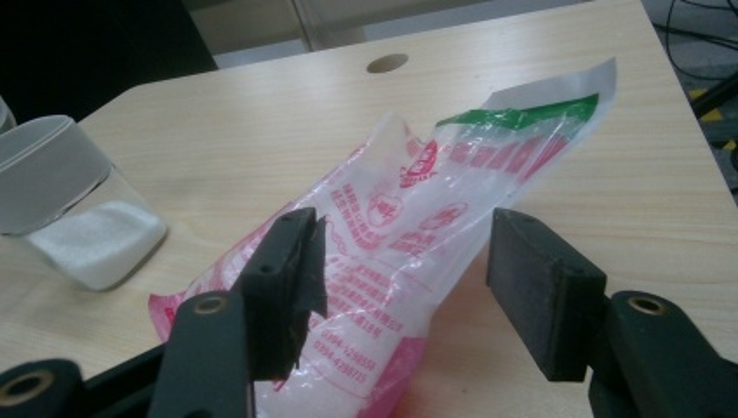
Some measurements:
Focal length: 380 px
The camera is separated from the bag at (418, 235) by 14.3 centimetres.
The vector from the bag at (418, 235) to the surface at (89, 21) has a length of 135.3 centimetres.
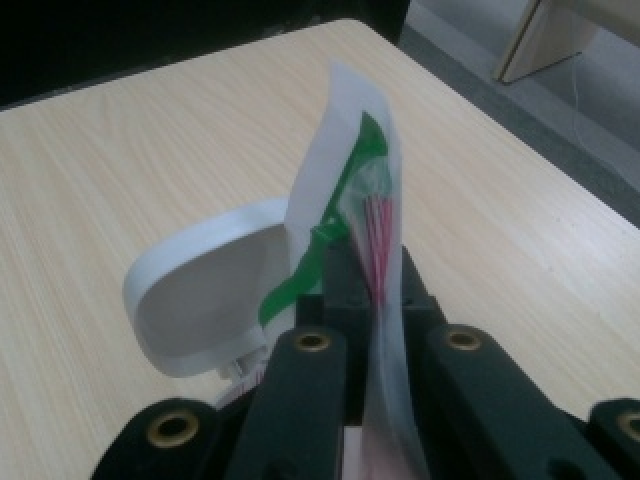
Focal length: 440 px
The camera is separated from the white flip lid at (201, 291) by 14.0 centimetres.
The vector from the white flip lid at (201, 291) to the surface at (99, 51) has a length of 66.8 centimetres.
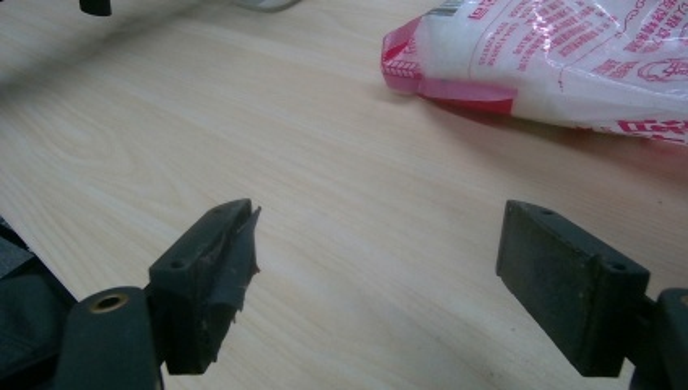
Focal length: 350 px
The camera is separated from the surface at (473, 291) by 13.6 centimetres.
The vector from the surface at (445, 83) to the bag at (559, 56) has a length of 5.7 centimetres.
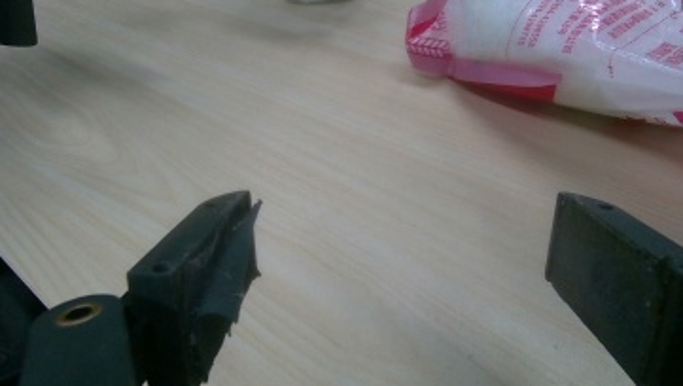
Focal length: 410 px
The camera is separated from the surface at (519, 296) by 13.6 centimetres.
The vector from the surface at (42, 290) to the bag at (613, 36) has a length of 24.0 centimetres.
